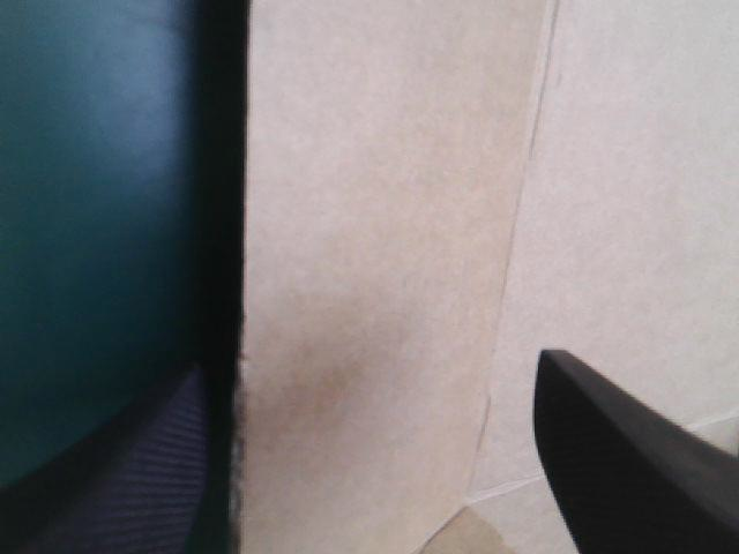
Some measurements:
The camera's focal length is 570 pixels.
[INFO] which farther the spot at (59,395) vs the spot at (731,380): spot at (731,380)
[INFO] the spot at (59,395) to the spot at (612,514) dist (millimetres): 111
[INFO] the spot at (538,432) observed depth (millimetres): 118
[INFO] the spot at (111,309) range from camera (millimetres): 126
